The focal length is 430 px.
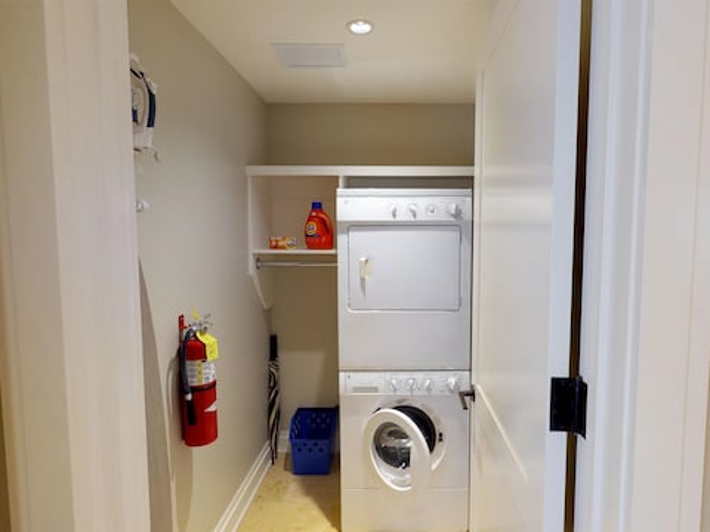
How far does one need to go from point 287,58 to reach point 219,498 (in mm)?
2111

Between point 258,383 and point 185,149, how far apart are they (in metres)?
1.47

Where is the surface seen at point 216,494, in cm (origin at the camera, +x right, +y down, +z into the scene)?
(-63, 105, 205)

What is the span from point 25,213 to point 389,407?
5.88 ft

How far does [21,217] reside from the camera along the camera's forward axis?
0.65 meters

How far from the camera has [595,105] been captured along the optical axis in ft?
2.11

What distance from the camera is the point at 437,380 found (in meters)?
2.12

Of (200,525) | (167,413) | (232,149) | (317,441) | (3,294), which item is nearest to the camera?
(3,294)

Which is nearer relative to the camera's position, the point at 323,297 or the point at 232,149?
the point at 232,149

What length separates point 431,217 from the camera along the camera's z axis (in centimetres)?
209

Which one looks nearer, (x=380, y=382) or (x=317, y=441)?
(x=380, y=382)

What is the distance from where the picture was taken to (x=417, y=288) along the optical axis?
2148 mm

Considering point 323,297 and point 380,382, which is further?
point 323,297

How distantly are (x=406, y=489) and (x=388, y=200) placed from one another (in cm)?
143

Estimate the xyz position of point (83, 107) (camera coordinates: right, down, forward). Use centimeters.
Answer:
(-39, -23, 67)

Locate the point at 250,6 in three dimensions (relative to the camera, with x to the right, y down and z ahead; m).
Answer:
(-0.38, -0.96, 1.64)

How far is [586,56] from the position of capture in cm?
70

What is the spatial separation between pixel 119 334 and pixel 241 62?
1.84m

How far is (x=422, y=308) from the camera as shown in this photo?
2150mm

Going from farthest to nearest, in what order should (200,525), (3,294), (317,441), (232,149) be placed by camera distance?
(317,441) → (232,149) → (200,525) → (3,294)

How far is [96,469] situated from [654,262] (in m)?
0.88

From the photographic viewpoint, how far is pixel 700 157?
1.76 ft

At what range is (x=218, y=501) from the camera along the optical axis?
207 cm
